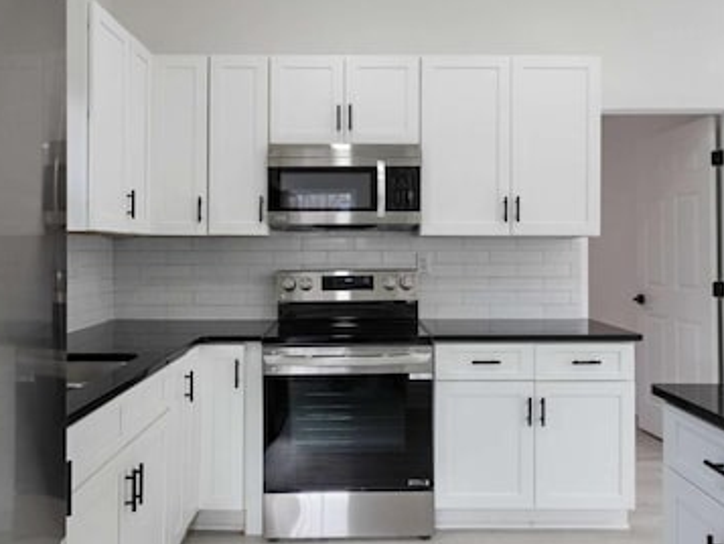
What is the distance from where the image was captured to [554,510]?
308 centimetres

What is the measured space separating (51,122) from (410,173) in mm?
2331

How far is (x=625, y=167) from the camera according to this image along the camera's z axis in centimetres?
488

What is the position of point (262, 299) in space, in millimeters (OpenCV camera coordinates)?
(-565, 151, 3645)

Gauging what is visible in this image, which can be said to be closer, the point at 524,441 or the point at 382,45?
the point at 524,441

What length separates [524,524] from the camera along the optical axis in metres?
3.10

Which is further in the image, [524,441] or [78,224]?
[524,441]

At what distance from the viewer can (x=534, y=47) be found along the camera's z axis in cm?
361

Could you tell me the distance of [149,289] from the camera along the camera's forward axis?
3640mm

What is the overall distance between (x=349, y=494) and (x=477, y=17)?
8.69 feet

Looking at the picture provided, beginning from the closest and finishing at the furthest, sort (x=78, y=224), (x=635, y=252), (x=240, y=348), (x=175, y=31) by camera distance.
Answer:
1. (x=78, y=224)
2. (x=240, y=348)
3. (x=175, y=31)
4. (x=635, y=252)

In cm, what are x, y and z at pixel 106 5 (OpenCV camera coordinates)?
(-143, -150, 353)

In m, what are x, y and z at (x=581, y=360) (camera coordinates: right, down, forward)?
(1.04, 0.41, 3.06)

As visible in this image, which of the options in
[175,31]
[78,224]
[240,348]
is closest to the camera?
[78,224]

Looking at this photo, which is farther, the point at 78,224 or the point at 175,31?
the point at 175,31

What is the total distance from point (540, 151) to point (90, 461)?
2.53m

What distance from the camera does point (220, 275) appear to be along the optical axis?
12.0 ft

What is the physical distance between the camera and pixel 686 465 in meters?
1.64

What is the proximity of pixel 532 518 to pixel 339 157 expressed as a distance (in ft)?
6.50

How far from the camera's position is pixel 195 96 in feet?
10.6

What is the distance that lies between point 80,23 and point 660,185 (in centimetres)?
371

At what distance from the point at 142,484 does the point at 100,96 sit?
1.50m

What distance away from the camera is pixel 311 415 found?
116 inches
